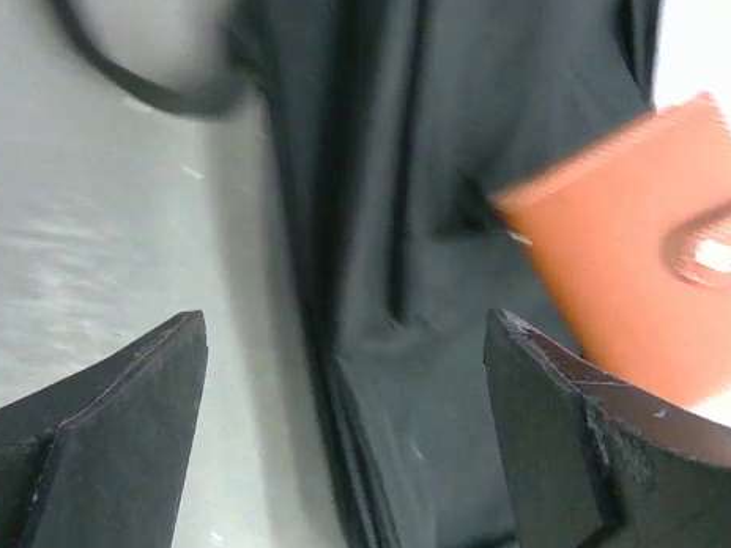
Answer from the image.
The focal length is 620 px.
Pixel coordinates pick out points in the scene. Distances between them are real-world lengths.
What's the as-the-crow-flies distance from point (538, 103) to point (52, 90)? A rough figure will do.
22 cm

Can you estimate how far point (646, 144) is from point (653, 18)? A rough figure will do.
26 cm

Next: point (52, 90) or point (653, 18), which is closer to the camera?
Point (52, 90)

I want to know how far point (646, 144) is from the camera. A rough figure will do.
21 cm

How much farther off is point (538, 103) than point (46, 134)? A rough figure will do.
11 cm

